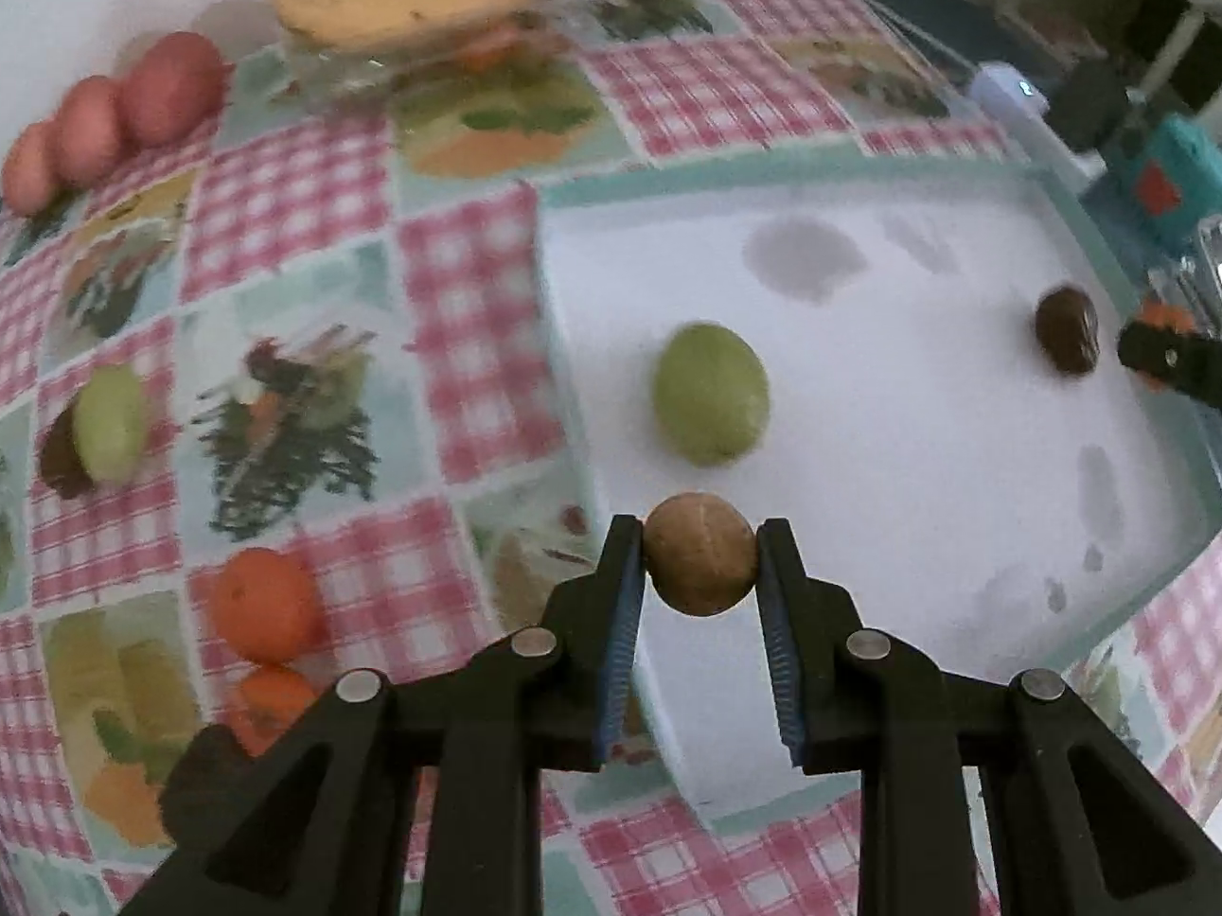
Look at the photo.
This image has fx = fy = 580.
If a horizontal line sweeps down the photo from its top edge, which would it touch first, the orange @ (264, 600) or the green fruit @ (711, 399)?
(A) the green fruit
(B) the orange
A
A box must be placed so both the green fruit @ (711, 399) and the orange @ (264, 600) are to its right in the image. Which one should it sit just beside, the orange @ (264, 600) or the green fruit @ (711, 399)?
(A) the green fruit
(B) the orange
B
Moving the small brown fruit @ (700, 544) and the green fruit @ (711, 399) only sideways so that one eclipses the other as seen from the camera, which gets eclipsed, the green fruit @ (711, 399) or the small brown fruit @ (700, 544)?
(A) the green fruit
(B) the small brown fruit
A
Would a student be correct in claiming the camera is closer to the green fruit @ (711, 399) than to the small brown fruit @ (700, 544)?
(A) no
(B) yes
A
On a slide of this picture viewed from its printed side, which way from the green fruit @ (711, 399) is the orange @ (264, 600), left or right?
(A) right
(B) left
B
